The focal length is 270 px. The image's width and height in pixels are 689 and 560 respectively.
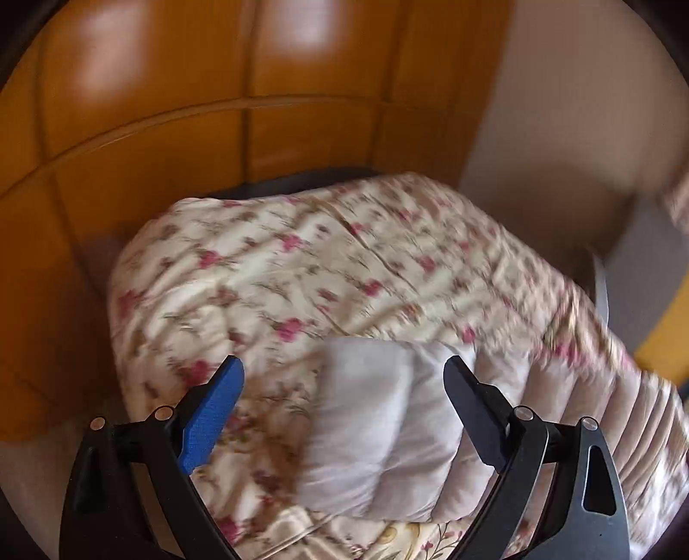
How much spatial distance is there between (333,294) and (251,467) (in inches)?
6.49

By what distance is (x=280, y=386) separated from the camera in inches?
7.16

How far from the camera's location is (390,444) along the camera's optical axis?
156 mm

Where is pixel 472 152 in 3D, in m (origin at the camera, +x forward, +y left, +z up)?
(1.064, -0.618, 0.650)

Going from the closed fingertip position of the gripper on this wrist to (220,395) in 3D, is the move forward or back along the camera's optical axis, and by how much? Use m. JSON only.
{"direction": "back", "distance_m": 0.047}

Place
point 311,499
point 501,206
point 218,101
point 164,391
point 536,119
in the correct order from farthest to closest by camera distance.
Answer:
point 501,206
point 536,119
point 218,101
point 164,391
point 311,499

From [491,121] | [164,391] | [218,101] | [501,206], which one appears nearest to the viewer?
[164,391]

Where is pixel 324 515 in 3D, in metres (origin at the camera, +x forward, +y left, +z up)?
(0.124, 0.012, -0.147)

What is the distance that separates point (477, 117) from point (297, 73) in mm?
909

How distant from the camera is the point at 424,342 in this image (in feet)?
0.73

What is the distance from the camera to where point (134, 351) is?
16.5 centimetres

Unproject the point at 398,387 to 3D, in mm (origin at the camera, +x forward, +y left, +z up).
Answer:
(190, -41, -76)

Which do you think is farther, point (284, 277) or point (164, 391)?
point (284, 277)

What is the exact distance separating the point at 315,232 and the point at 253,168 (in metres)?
0.28

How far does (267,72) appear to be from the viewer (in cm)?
34.5

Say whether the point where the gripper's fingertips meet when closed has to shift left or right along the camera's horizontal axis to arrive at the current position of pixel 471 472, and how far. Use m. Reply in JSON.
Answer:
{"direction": "right", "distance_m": 0.094}

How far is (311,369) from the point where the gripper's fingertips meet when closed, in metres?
0.07

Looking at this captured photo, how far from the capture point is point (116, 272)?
0.704 feet

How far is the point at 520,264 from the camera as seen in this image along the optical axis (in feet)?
1.16

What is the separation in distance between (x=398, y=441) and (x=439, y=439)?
33mm

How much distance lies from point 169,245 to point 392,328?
0.24m

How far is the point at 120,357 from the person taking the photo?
6.29 inches

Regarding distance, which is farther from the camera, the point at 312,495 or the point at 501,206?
the point at 501,206

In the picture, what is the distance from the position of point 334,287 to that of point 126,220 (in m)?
0.40

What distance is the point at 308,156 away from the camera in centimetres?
55.1

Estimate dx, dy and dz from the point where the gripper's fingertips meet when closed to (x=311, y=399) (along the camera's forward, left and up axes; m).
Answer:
(0.048, 0.023, -0.046)

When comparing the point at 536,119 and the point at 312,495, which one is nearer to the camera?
the point at 312,495
